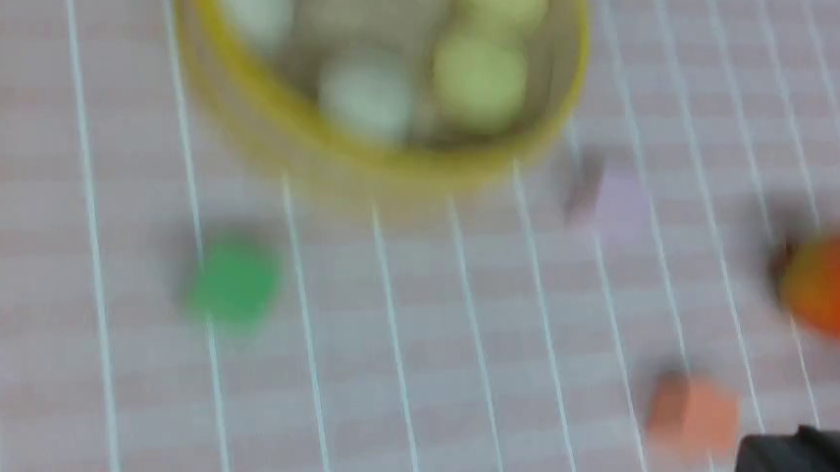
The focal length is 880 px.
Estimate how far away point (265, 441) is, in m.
0.443
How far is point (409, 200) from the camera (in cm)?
49.1
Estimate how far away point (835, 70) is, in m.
0.696
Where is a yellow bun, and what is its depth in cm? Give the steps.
Pixel: (481, 63)
Opposite edges: (474, 132), (484, 28)
Span in pixels = √((484 - 474)² + (132 - 28)²) = 104 px
Physical span ≈ 5.7 cm
Depth = focal length · physical span / span in pixels = 880 · 5.7 / 104 = 48.2 cm
